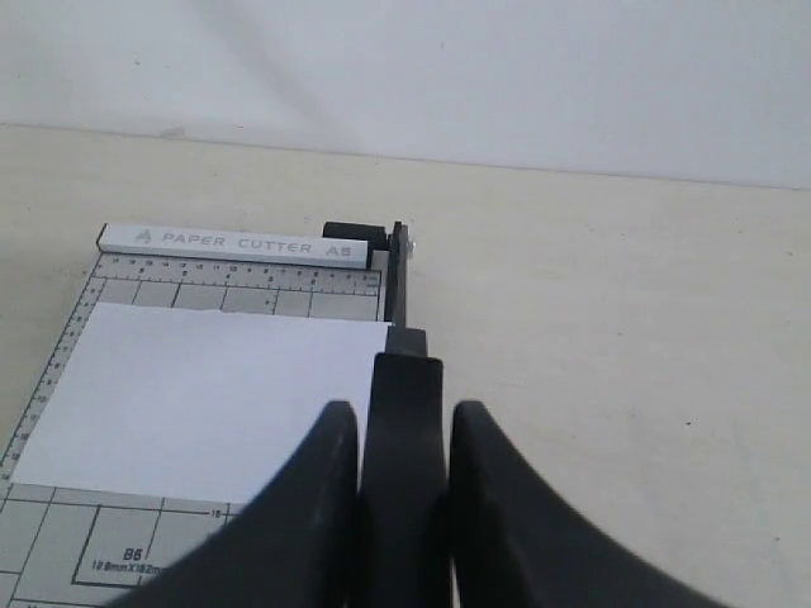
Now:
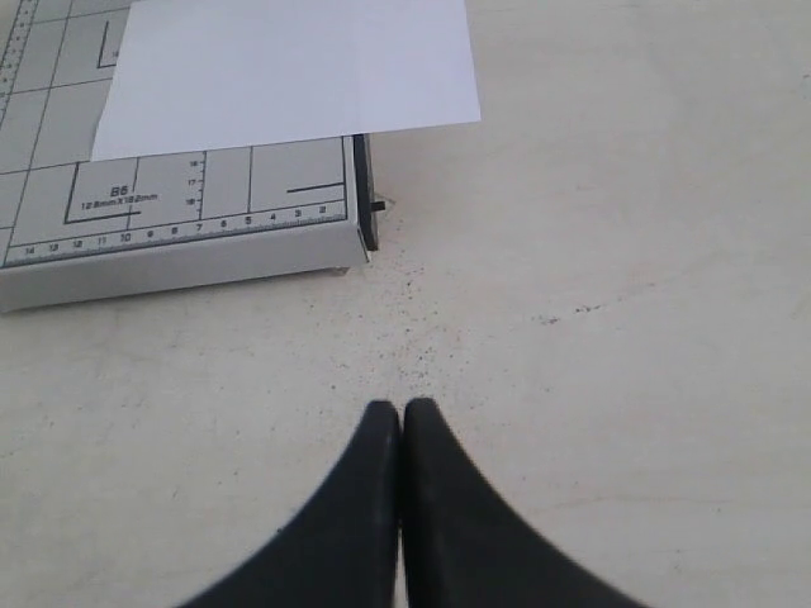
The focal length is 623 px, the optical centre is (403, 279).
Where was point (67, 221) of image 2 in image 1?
[75, 580]
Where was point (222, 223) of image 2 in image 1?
out of view
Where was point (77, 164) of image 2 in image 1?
[98, 508]
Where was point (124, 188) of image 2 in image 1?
[138, 551]
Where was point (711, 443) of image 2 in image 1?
out of view
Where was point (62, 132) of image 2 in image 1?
[90, 465]
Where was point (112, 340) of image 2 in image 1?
out of view
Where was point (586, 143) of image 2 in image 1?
hidden
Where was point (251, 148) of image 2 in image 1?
hidden
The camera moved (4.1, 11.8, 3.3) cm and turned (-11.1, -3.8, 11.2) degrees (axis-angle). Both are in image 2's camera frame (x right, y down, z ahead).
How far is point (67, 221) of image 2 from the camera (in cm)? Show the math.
In image 1: (75, 580)
Lens distortion: small
Corrected for the turn = (75, 580) rotated by (11.1, 3.8, -11.2) degrees = (194, 484)
Shift in y = 484 - 221 = 263 px
Pixels from centre = 484 - 279 = 205 px
Depth = (focal length · move down - pixels from centre · move ahead) / shift = (623 · 11.8 - 205 · 3.3) / 263 = (7351.4 - 676.5) / 263 = 6674.9 / 263 = 25.4 cm
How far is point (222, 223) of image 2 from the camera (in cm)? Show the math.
In image 1: out of view, so can't triangulate
Depth ≈ 24.6 cm
